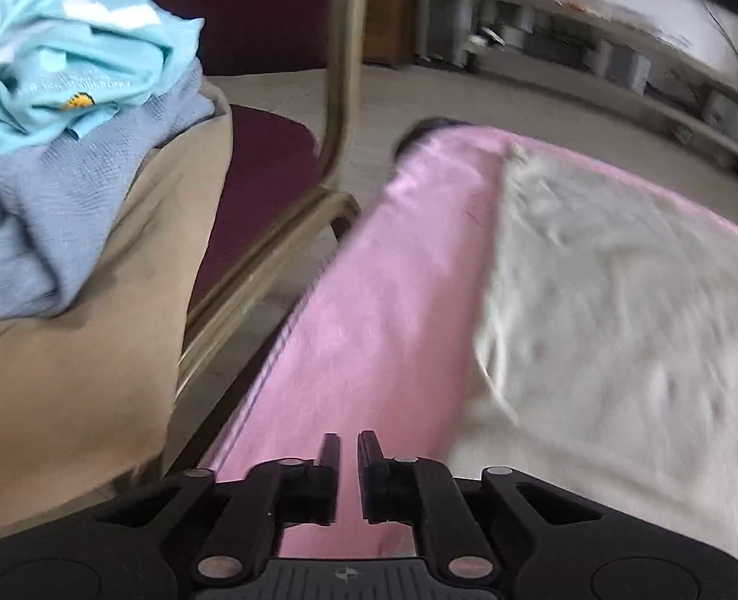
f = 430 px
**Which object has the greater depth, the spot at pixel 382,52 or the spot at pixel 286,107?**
Of the spot at pixel 382,52 and the spot at pixel 286,107, the camera is farther from the spot at pixel 382,52.

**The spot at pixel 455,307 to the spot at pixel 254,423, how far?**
The Euclidean distance from the spot at pixel 455,307 to the spot at pixel 254,423 measures 13.5cm.

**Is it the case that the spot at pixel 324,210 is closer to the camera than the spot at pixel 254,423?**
No

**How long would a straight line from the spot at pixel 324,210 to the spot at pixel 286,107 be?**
The straight-line distance between the spot at pixel 324,210 and the spot at pixel 286,107 is 140.2cm.

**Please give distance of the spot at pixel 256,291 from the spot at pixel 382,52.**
In the real scene, the spot at pixel 256,291 and the spot at pixel 382,52 are separated by 210.2cm, point to point.

